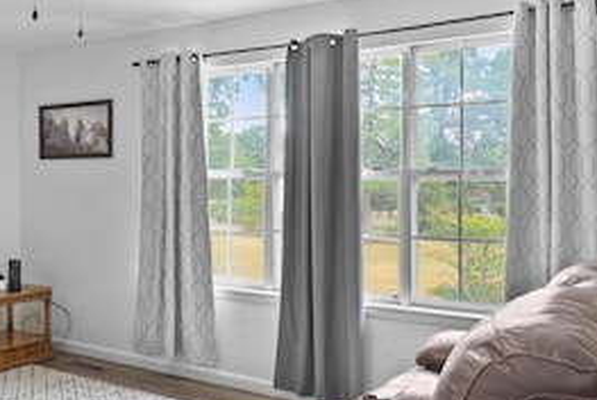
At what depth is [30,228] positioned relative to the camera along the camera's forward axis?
19.1 feet

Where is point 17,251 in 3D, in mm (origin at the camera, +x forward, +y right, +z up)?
(5867, -2461, -446)

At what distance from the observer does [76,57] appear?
18.2ft

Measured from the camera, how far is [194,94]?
16.0 feet

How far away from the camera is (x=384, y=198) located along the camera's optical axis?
4.39 metres

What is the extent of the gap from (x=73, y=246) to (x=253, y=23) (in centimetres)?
232

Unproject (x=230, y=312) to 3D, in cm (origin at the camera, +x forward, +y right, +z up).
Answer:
(486, -49, -78)

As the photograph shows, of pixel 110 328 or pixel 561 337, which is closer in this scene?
pixel 561 337

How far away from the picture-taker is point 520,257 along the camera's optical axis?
383cm

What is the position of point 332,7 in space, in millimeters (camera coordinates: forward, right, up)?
(4468, 184, 1186)

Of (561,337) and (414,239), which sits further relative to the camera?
(414,239)

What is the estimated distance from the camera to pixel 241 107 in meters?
4.93

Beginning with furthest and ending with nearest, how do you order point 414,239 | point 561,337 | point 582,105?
point 414,239
point 582,105
point 561,337

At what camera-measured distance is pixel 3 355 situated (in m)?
4.90

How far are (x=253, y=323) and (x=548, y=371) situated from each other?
11.3 ft

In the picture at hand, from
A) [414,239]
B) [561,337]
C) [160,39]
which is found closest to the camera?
[561,337]

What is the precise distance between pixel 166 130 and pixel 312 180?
1226mm

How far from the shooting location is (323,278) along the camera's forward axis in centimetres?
434

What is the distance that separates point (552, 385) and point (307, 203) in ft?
9.85

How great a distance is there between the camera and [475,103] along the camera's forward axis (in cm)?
412

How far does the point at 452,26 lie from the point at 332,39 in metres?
0.69

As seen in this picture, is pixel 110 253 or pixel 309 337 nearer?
pixel 309 337

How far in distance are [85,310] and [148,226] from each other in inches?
41.0
